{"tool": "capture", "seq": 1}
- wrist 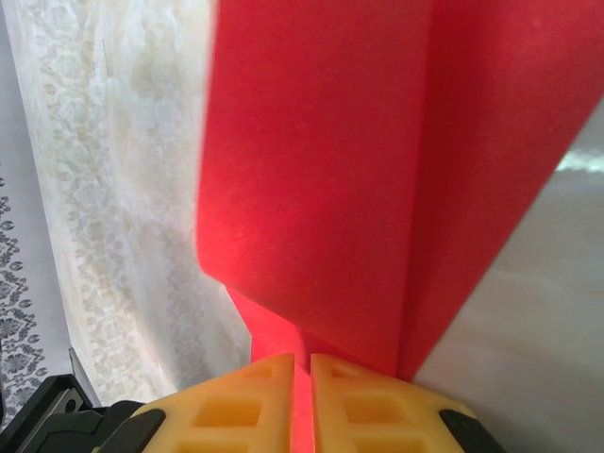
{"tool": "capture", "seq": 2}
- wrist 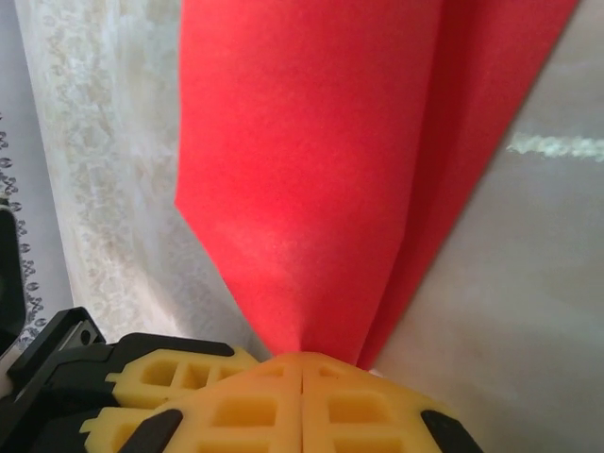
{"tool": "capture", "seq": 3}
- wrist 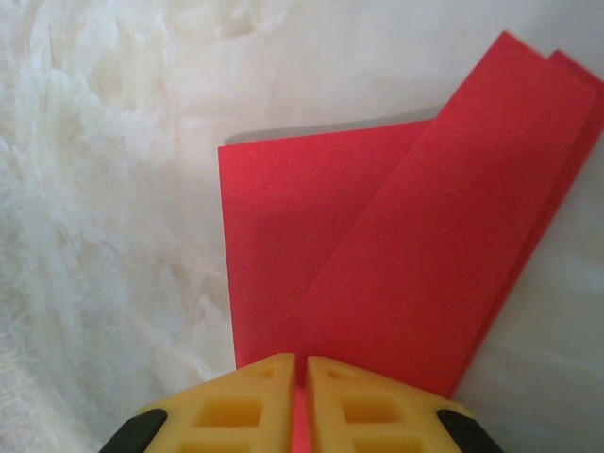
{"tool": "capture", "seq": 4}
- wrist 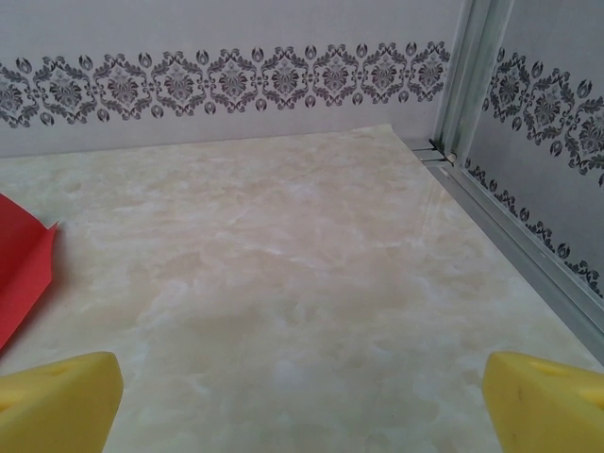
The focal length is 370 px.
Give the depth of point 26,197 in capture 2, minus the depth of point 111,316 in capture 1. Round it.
21 cm
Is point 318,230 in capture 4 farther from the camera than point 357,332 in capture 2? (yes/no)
yes
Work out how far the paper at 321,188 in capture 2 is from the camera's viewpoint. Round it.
8 cm
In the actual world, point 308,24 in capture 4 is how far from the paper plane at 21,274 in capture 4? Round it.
34 cm
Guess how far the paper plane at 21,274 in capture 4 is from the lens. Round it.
27 cm
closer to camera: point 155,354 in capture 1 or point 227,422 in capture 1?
point 227,422 in capture 1
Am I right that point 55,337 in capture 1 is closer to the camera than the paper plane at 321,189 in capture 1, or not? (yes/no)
no
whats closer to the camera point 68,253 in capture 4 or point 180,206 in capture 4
point 68,253 in capture 4
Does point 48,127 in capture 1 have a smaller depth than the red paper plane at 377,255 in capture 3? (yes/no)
no
